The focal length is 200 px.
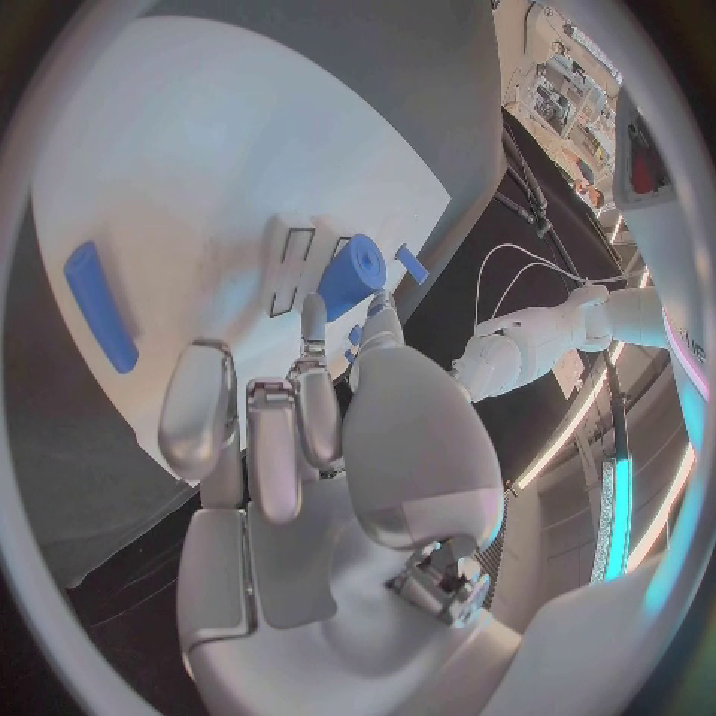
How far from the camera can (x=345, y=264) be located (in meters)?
0.118

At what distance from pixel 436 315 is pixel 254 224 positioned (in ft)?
2.437

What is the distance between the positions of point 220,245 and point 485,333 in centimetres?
37.5

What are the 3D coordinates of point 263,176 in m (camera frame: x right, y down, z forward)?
(-0.040, -0.066, 0.073)

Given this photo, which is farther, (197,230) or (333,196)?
(333,196)

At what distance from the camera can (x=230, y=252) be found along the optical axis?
86 mm

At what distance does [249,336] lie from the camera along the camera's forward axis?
140mm

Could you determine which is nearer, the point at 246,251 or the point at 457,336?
the point at 246,251

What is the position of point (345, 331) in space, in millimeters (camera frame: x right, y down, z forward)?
(-8, -29, 290)

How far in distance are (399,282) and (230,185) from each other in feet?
1.014

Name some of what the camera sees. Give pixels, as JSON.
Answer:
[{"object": "board", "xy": [194, 166]}, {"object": "blue cylinder", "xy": [354, 275]}, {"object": "blue bar", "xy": [100, 306]}]

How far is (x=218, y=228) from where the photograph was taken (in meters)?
0.073

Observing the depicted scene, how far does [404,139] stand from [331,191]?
69 mm

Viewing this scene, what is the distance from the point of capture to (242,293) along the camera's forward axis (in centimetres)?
11.0

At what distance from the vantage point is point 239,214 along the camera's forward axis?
0.077m

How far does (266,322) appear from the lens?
0.477 ft

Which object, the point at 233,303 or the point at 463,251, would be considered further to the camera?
the point at 463,251

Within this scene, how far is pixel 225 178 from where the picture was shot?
0.199ft
